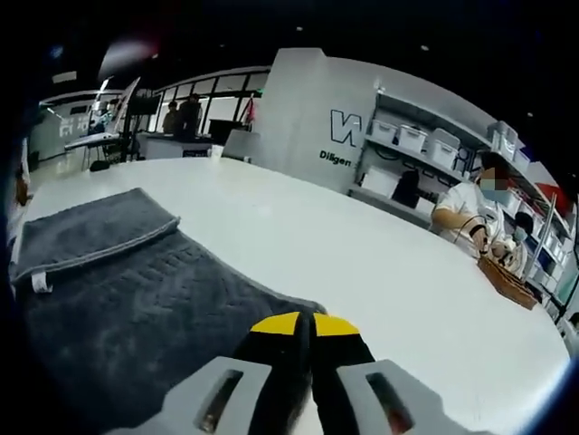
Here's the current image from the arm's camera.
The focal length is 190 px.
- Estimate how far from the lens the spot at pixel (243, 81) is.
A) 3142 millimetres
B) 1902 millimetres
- A)
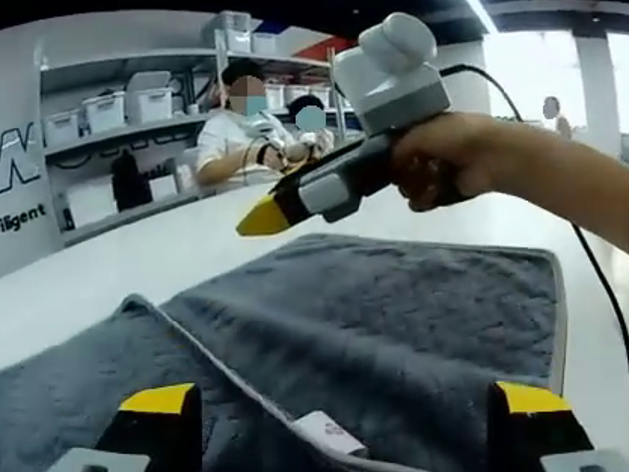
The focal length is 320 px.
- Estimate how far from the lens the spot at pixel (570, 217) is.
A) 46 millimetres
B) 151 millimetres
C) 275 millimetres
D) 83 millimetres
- B)
